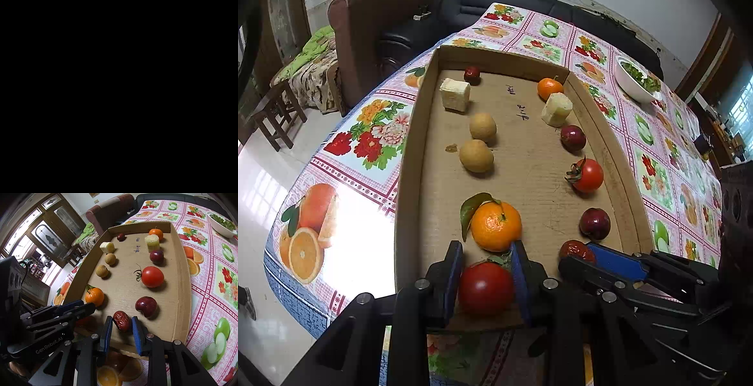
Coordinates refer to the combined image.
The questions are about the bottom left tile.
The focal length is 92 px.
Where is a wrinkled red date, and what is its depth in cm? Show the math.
Position in the image: (122, 323)
Opposite edges: (116, 311), (129, 331)
Span in pixels = √((129 − 116)² + (331 − 311)²) = 24 px
True span ≈ 3.2 cm
Distance from the camera = focal length × true span ÷ span in pixels = 92 × 3.2 ÷ 24 = 12.3 cm
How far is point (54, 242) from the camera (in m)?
1.84
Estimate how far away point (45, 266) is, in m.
3.45
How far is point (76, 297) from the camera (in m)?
0.18
